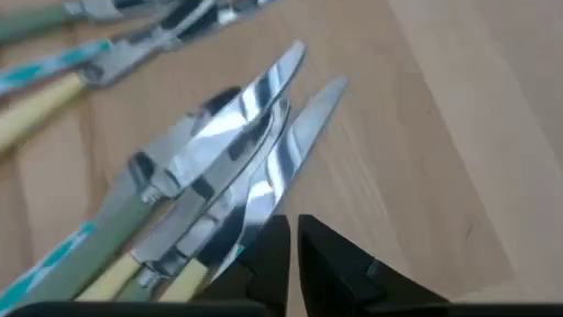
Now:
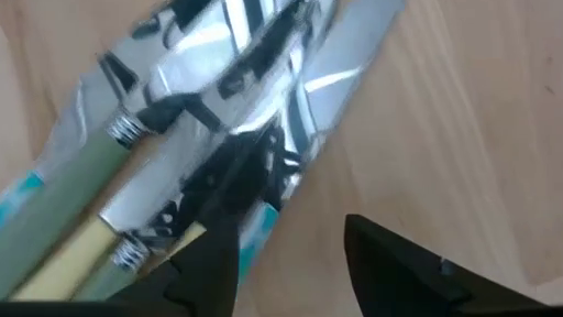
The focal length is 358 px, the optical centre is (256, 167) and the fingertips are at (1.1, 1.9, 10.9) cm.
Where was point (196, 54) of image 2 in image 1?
[199, 150]
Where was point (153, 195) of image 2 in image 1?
[168, 238]
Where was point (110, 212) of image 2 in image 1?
[137, 250]
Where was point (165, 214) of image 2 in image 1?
[174, 252]
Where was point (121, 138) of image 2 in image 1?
[150, 201]
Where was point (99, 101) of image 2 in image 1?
[137, 178]
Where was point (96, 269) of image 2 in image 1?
[125, 287]
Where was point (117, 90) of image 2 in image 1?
[149, 172]
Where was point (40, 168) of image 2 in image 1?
[95, 220]
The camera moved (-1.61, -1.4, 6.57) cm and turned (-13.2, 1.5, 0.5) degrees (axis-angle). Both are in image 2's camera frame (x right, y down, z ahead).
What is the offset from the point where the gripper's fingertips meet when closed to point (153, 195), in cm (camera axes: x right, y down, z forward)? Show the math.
In image 1: (168, 238)
Lens distortion: small
Corrected for the turn = (168, 238) rotated by (13.2, -1.5, -0.5) degrees = (160, 156)
Parallax in y = 156 - 195 = -39 px
Pixels from centre = 156 - 167 = -11 px
Depth = (focal length * move down - pixels from centre * move ahead) / parallax = (358 * (-1.4) - (-11) * 6.57) / (-39) = (-501.2 - (-72.27)) / (-39) = -428.93 / (-39) = 11.0 cm
Right of the camera = (x - centre x) * depth / focal length = (153 - 256) * 11.0 / 358 = -3.2 cm
Down from the camera = (y - centre y) * depth / focal length = (195 - 167) * 11.0 / 358 = 0.9 cm
Offset = (right, down, depth) - fingertips = (-3.2, 0.9, 11.0) - (1.1, 1.9, 10.9) = (-4.3, -1.0, 0.1) cm
Between the fingers? maybe
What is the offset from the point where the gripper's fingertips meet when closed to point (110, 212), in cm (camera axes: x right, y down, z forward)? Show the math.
In image 1: (137, 250)
Lens distortion: small
Corrected for the turn = (137, 250) rotated by (13.2, -1.5, -0.5) degrees = (130, 167)
Parallax in y = 167 - 212 = -45 px
Pixels from centre = 167 - 167 = 0 px
Depth = (focal length * move down - pixels from centre * move ahead) / parallax = (358 * (-1.4) - 0 * 6.57) / (-45) = (-501.2 - 0) / (-45) = -501.2 / (-45) = 11.1 cm
Right of the camera = (x - centre x) * depth / focal length = (110 - 256) * 11.1 / 358 = -4.5 cm
Down from the camera = (y - centre y) * depth / focal length = (212 - 167) * 11.1 / 358 = 1.4 cm
Offset = (right, down, depth) - fingertips = (-4.5, 1.4, 11.1) - (1.1, 1.9, 10.9) = (-5.6, -0.5, 0.2) cm
Between the fingers? no
